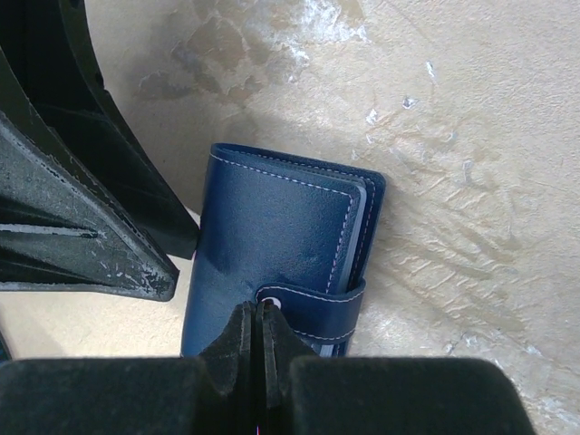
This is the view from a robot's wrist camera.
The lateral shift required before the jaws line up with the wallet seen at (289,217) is 1.2 centimeters right.
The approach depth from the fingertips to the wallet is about 2.5 centimeters.
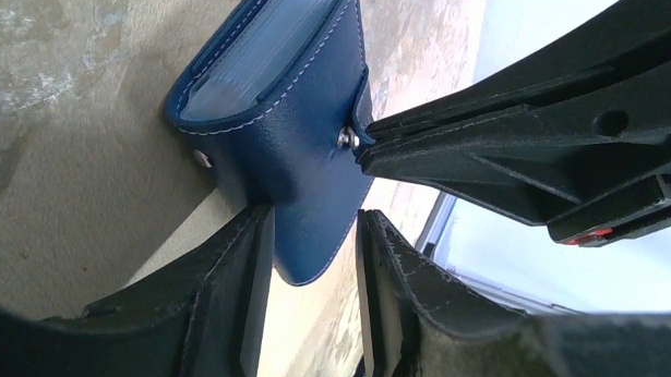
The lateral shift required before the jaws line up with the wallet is 1.1 centimeters left.
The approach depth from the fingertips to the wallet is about 0.7 centimeters.
